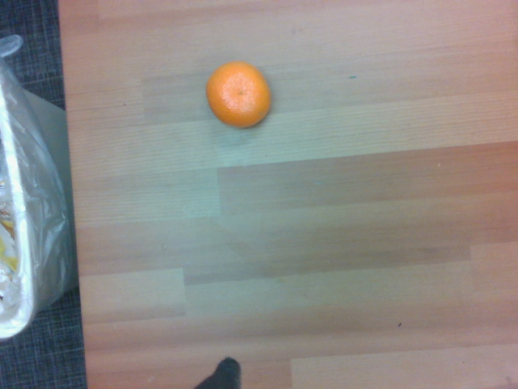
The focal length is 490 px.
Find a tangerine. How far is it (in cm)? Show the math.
Location: (237, 94)
Edge pixels: (222, 65), (254, 124)
Size in the image = sqrt((254 - 222)^2 + (124 - 65)^2) = 67 px
Actual size: about 5.7 cm
Distance = focal length * actual size / size in the image = 490 * 5.7 / 67 = 41.7 cm
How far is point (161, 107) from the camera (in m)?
0.45
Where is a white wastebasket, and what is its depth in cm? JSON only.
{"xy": [20, 235], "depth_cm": 41.2}
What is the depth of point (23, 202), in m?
0.41
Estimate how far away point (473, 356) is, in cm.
42.9
